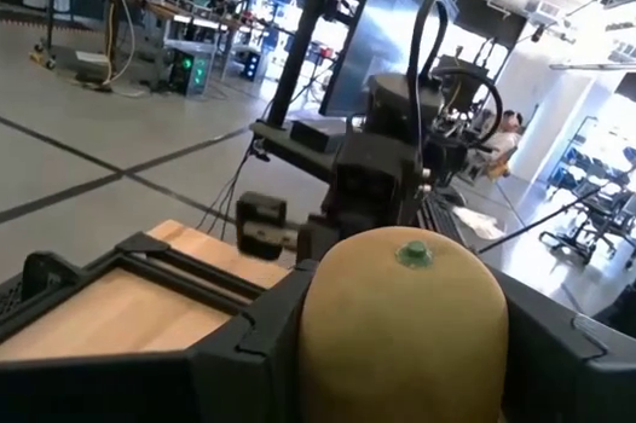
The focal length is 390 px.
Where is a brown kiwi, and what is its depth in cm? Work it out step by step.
Pixel: (400, 317)
Edge pixels: (301, 325), (508, 325)
Apparent size = 508 − 301 = 207 px
True size ≈ 4.1 cm
Distance = focal length × true size / apparent size = 390 × 4.1 / 207 = 7.7 cm
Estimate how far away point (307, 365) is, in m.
0.076
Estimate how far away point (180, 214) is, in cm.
240.9
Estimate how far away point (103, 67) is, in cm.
383.6
